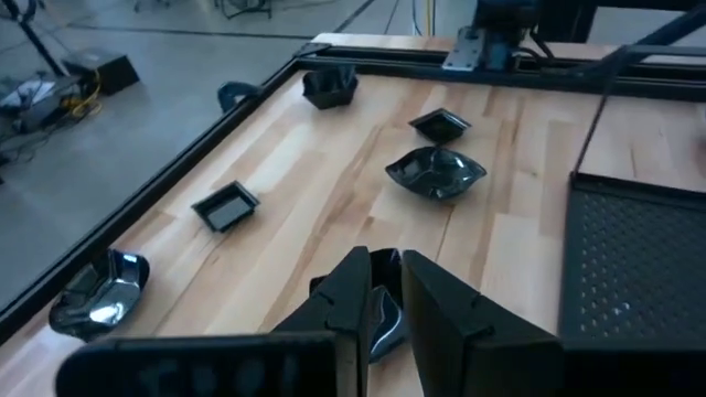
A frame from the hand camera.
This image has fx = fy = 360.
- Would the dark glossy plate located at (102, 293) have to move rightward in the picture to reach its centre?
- Yes.
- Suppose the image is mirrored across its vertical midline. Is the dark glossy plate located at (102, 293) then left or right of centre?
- Right.
